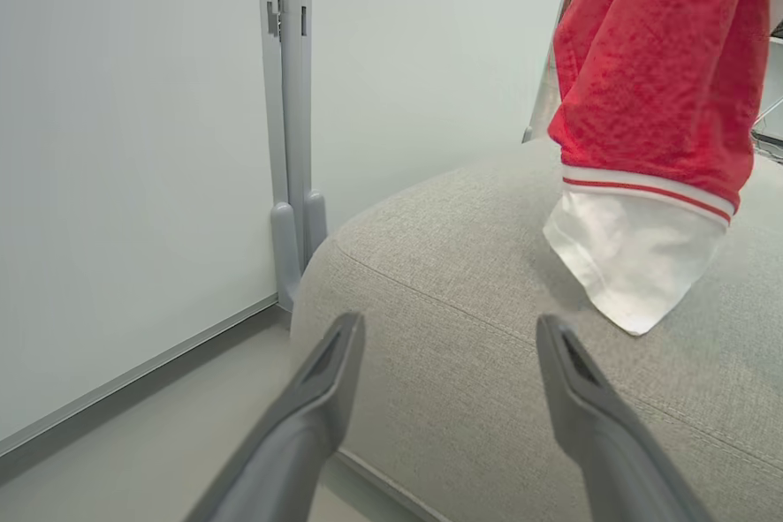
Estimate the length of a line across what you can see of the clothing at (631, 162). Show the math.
Actual size ≈ 13.2 cm
Edges: (561, 158), (751, 170)
Size in the image = √((751 − 561)² + (170 − 158)²) = 190 px
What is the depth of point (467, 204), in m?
0.456
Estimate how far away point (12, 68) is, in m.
0.343
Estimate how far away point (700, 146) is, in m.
0.288
